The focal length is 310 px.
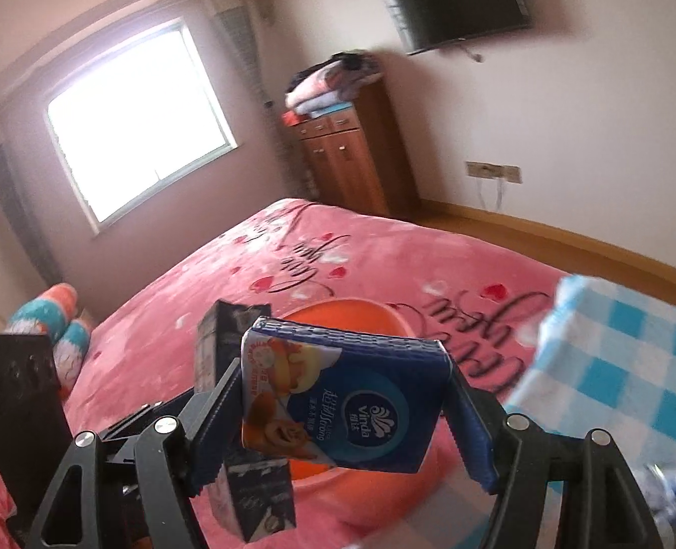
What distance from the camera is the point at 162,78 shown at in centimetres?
191.6

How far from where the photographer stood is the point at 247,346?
106 millimetres

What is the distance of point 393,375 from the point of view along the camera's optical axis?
0.102 metres

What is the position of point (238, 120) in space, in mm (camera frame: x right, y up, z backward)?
(-845, 1301, -2293)

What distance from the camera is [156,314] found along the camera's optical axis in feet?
3.640

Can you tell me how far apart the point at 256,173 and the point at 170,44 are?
152.1 cm

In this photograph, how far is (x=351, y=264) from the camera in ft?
2.738

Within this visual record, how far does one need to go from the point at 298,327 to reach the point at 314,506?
1.132 feet

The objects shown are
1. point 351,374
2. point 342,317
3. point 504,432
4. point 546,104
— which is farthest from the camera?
point 546,104

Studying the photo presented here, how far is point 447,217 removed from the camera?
1.892m

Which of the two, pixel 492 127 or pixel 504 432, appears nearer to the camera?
pixel 504 432

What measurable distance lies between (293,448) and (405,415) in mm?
45

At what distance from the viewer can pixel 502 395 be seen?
38.4 cm

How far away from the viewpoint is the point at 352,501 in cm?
24.7

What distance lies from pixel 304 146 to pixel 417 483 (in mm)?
2464

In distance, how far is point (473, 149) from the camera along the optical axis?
1469 millimetres

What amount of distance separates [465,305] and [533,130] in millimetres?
1102

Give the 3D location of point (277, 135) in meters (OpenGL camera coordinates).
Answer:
(-0.534, 1.216, -2.477)

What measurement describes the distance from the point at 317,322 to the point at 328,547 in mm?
285

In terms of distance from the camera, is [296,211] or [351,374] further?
[296,211]

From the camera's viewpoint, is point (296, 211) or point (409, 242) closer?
point (409, 242)

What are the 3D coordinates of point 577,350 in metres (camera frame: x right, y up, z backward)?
(0.291, -0.091, -0.285)

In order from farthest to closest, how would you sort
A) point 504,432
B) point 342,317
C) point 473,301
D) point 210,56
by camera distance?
point 210,56
point 473,301
point 342,317
point 504,432
